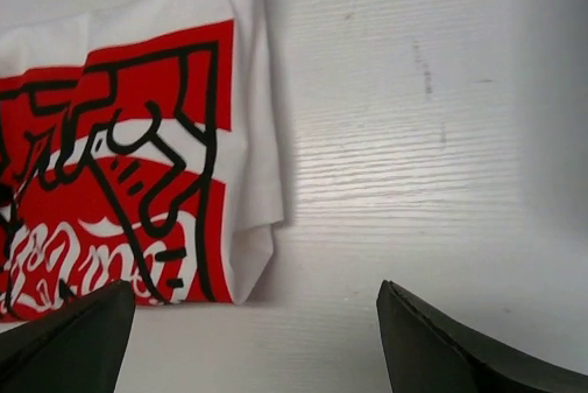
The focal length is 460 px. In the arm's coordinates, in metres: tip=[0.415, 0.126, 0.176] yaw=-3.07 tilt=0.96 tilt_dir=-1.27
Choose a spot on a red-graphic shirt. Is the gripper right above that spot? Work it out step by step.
Red-graphic shirt: pixel (112, 213)
Where the gripper would land: (339, 276)
Offset right in the image ~ -0.135 m
Offset up in the image ~ 0.039 m
Image right, in the arm's axes = (cos(yaw), sin(yaw)) = (cos(-3.07), sin(-3.07)) = (-0.997, -0.072)
Image up, in the arm's axes = (-sin(yaw), cos(yaw)) = (0.072, -0.997)
Move = offset right * image right + offset up * image up = -0.135 * (-0.997, -0.072) + 0.039 * (0.072, -0.997) = (0.137, -0.029) m
Goal = tip + move = (0.415, 0.126) + (0.137, -0.029) = (0.552, 0.097) m
Length of the move = sqrt(0.137**2 + (-0.029)**2) = 0.140 m
Lined up (within 0.02 m)? 0.140 >= 0.02, so no
